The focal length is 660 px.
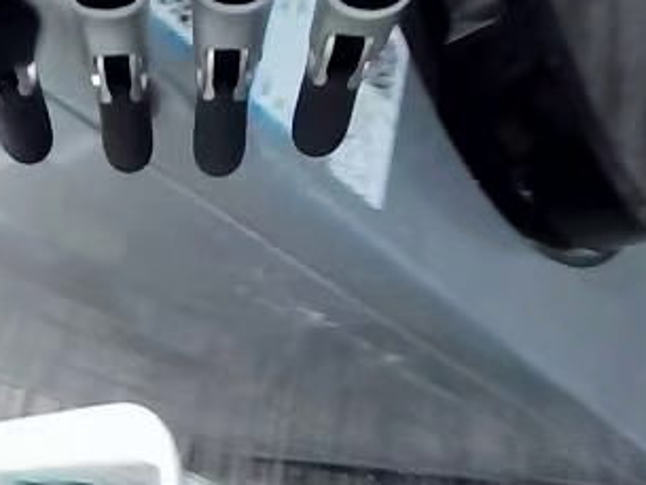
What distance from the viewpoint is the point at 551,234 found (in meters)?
0.277

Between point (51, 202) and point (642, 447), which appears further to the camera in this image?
point (642, 447)

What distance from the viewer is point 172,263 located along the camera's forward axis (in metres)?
0.224

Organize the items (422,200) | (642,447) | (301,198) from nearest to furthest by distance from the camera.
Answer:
(301,198)
(422,200)
(642,447)

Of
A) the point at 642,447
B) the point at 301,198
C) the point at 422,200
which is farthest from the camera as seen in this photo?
the point at 642,447

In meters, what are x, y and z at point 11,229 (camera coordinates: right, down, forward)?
(-0.107, -0.005, 0.215)

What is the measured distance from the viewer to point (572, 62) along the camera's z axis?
23.8 centimetres

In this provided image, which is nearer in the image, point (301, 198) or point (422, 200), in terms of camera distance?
point (301, 198)

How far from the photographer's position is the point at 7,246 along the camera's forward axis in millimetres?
229

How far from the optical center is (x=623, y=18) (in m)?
0.295

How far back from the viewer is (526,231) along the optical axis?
0.275 m

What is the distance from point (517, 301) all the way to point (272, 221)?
11.8cm

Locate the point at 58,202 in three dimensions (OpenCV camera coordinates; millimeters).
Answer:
(-80, -13, 194)

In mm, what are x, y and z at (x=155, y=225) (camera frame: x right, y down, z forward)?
(-52, -5, 200)

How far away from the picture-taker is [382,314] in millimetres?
241

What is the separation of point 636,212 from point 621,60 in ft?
0.191

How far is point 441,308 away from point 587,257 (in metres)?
0.105

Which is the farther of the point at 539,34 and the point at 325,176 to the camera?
the point at 539,34

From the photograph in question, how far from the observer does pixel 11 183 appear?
7.39 inches

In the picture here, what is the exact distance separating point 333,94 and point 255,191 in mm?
46

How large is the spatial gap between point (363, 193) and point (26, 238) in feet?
0.382

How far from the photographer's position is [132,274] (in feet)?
0.777

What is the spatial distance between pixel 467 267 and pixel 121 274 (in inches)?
4.84
